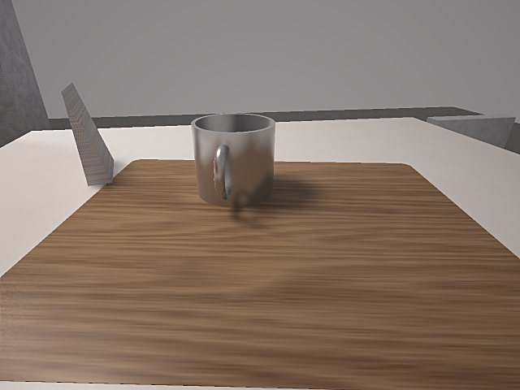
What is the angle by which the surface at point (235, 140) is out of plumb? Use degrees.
About 0°.

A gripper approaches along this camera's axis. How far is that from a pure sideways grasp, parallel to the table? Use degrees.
About 27°.

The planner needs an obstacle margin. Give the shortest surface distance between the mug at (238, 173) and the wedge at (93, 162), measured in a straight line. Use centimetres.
About 11.3 cm.

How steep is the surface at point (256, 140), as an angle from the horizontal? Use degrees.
About 90°.

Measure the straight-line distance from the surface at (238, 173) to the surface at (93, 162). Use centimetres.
About 18.9 cm.

